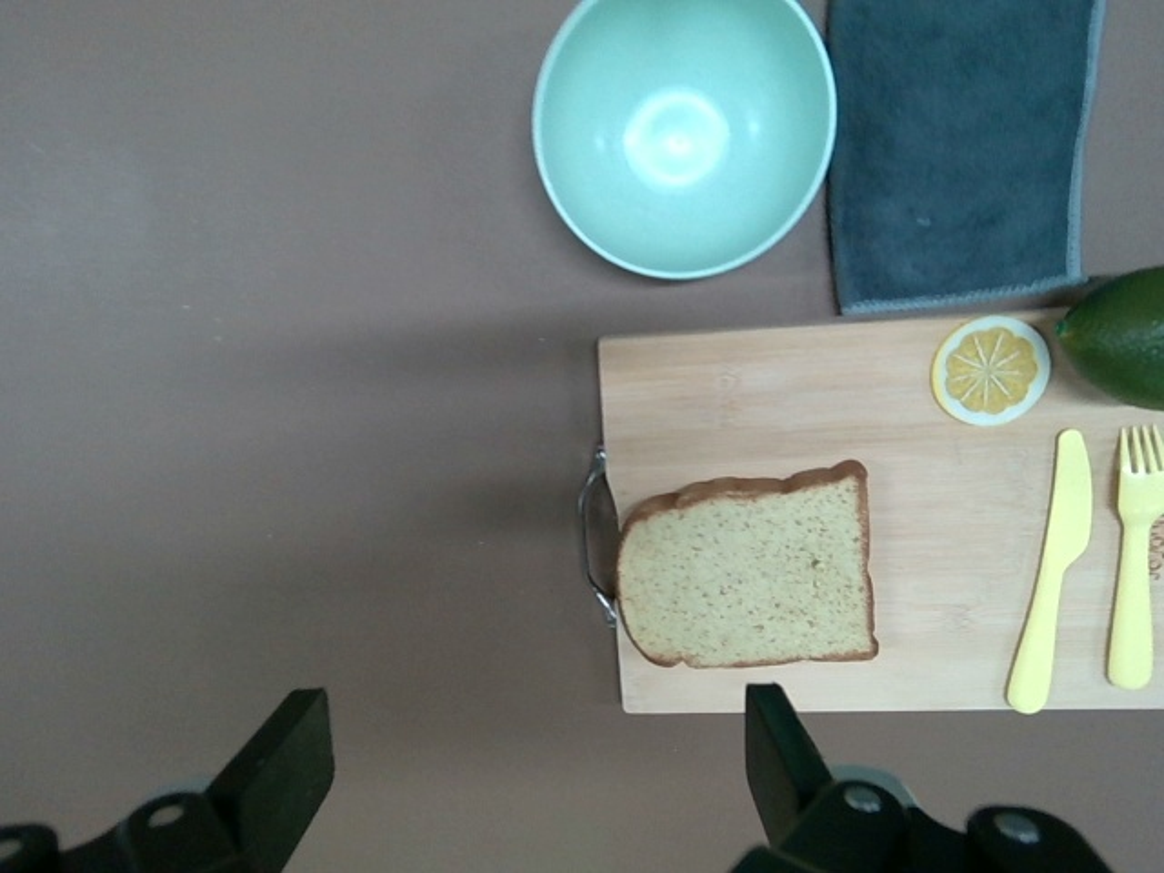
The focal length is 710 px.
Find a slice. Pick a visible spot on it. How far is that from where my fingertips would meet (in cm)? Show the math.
Where the fingertips would meet: pixel (539, 695), depth ≈ 16.4 cm
Slice: pixel (741, 571), depth ≈ 39.5 cm
Forward = object depth - fingertip depth = 39.5 - 16.4 = 23.1 cm
Right of the fingertips ≈ 9.8 cm
Down from the fingertips ≈ 1.5 cm
Total distance = sqrt(forward^2 + right^2 + down^2) = sqrt(23.1^2 + 9.8^2 + 1.5^2) = 25.1 cm
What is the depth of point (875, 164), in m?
0.352
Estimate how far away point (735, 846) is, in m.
0.476
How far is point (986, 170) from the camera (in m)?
0.348
